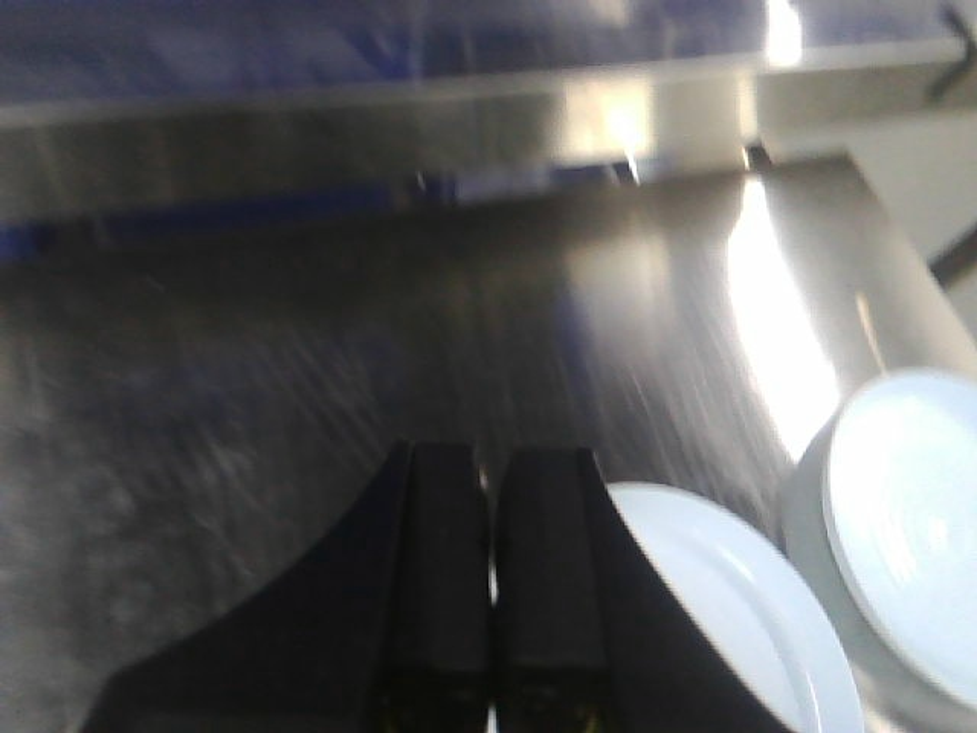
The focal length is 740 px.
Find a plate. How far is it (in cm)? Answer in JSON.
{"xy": [901, 477], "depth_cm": 40.4}
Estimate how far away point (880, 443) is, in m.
0.405
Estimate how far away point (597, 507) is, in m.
0.097
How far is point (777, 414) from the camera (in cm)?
44.3
